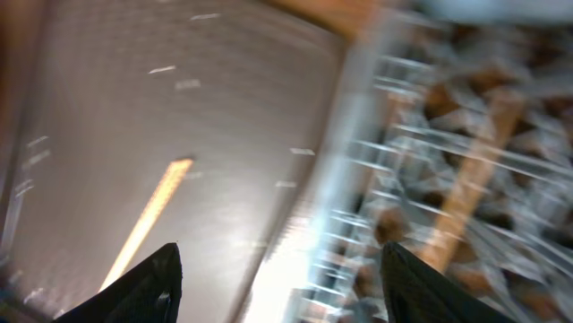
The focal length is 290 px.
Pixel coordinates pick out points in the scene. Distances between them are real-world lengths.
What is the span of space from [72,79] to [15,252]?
0.21m

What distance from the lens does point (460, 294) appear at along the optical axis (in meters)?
0.07

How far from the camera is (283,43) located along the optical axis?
0.802ft

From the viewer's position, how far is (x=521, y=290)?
0.771 ft

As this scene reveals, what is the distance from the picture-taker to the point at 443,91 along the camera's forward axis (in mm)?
223

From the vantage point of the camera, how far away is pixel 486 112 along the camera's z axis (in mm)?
220

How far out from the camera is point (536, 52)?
0.680 feet

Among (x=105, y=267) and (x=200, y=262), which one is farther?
(x=105, y=267)

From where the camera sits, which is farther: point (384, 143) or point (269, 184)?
point (269, 184)

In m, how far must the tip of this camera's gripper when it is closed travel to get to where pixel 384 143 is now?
0.17

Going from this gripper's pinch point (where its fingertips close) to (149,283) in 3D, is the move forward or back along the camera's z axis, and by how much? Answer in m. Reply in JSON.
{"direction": "back", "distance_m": 0.018}

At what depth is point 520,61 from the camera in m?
0.21

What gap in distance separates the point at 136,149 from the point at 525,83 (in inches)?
13.14

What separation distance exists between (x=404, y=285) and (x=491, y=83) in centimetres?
20.2

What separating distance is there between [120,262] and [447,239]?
321 mm

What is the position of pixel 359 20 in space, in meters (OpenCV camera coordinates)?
(0.061, -0.113, 0.234)

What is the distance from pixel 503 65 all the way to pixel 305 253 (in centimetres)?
21.9

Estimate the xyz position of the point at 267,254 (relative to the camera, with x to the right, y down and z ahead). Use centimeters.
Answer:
(-1.6, 8.9, 27.6)

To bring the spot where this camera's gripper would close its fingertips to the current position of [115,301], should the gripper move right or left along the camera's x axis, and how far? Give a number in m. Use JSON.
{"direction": "left", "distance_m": 0.037}

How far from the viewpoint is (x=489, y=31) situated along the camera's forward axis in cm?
21.1

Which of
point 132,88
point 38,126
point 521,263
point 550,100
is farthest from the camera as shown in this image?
point 38,126

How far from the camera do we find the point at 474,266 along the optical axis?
24.0 cm

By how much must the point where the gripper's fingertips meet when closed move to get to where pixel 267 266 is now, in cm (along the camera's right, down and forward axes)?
(-1.6, 6.6, 18.3)

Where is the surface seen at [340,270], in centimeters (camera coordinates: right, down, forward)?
(5.2, 10.0, 26.3)

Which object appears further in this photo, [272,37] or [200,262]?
[200,262]

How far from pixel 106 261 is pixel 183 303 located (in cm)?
9.6

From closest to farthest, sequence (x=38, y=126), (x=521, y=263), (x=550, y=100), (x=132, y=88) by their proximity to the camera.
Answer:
(x=550, y=100) < (x=521, y=263) < (x=132, y=88) < (x=38, y=126)
